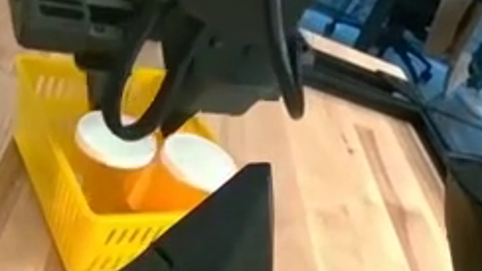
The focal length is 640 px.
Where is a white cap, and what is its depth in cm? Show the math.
Position in the image: (123, 155)
Edge pixels: (78, 128), (150, 159)
Span in pixels = √((150 − 78)² + (159 − 128)²) = 78 px
Real span ≈ 4.3 cm
Distance from the camera = focal length × real span ÷ span in pixels = 640 × 4.3 ÷ 78 = 35.3 cm
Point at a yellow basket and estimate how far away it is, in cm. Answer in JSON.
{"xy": [101, 234], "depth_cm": 33.0}
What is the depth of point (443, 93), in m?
3.632
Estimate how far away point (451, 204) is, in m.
0.100
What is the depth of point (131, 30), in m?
0.336
